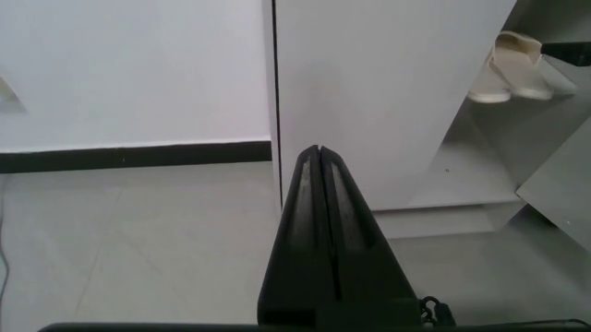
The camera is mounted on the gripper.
| pixel 205,92 depth (centimeters) | 52.6 |
| front-most of the floor at 138,241, pixel 384,133 | pixel 384,133 |
| closest to lens, pixel 492,160 or pixel 387,145 | pixel 387,145 |
| further back: pixel 158,182 or pixel 464,186 | pixel 158,182 |
| pixel 199,258 depth (centimeters) | 52.7 |
